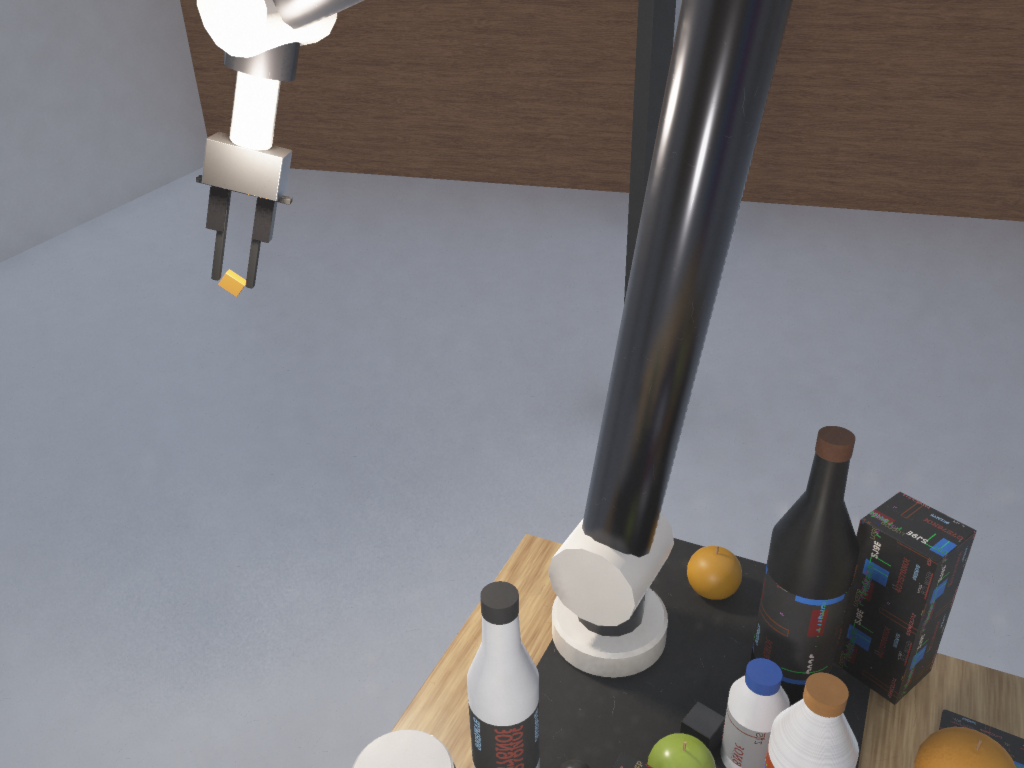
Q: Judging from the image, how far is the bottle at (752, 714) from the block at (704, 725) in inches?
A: The distance from the bottle at (752, 714) to the block at (704, 725) is 2.7 inches.
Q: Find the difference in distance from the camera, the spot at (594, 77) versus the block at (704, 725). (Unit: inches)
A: The difference in camera distance, the spot at (594, 77) minus the block at (704, 725), is 123.9 inches.
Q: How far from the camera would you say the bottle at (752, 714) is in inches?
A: In this image, the depth of the bottle at (752, 714) is roughly 29.0 inches.
